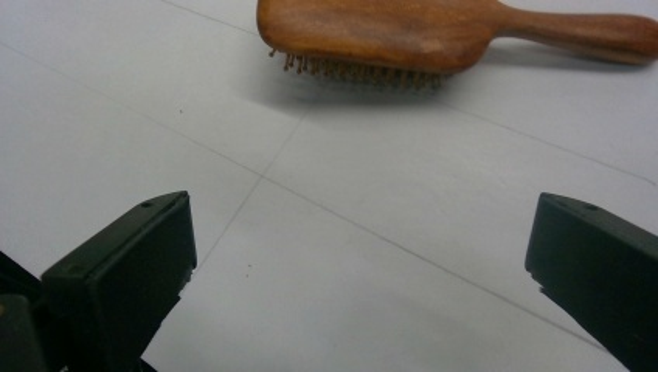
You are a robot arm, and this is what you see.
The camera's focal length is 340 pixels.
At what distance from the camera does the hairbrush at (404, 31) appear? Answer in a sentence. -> It's roughly 176 millimeters from the lens.
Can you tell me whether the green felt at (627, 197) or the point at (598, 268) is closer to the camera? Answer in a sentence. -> I can't find the green felt in this picture.
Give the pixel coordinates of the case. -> I'd need a view that shows the case, and this one doesn't.
